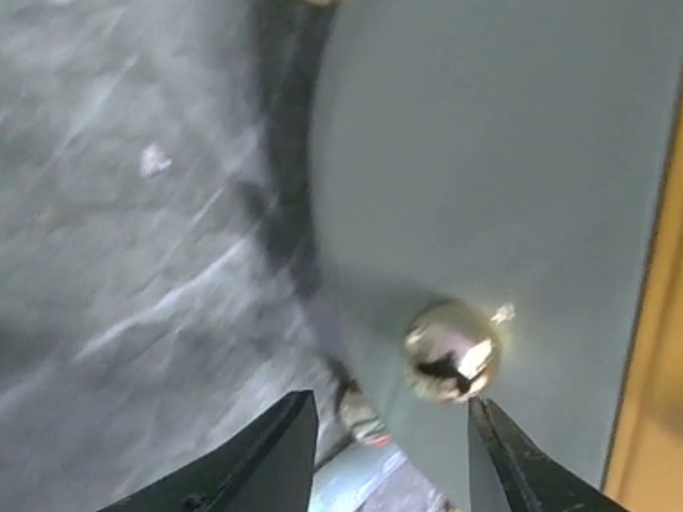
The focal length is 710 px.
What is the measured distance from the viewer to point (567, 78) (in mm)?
108

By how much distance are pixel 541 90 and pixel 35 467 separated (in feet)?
0.387

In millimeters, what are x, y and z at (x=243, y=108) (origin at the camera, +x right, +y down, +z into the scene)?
(-22, -34, 170)

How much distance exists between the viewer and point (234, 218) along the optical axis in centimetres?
17.5

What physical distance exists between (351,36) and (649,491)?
0.120 m

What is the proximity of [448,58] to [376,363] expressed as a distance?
0.090 m

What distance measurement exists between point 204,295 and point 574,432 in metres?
0.094

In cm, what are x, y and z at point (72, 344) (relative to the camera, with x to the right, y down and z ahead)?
(-5.2, 1.8, 14.3)

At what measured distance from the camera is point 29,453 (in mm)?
139

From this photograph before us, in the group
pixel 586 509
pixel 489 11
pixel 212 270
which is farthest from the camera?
pixel 212 270

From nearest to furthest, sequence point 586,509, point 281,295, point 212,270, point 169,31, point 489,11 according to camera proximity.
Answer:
point 586,509
point 489,11
point 169,31
point 212,270
point 281,295

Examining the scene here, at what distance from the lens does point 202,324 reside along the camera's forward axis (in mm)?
174

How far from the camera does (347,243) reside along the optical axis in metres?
0.161

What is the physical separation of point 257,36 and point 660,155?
9.7 centimetres

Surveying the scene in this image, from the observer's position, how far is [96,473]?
6.11 inches

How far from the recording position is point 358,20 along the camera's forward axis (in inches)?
4.98

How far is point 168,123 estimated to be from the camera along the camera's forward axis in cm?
15.1

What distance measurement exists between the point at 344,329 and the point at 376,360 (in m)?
0.012

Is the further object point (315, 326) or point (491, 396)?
point (315, 326)

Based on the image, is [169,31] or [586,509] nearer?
[586,509]

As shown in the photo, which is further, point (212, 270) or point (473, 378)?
point (212, 270)

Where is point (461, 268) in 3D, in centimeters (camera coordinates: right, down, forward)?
(2.5, 0.3, 14.6)

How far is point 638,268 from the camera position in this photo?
12.1 centimetres
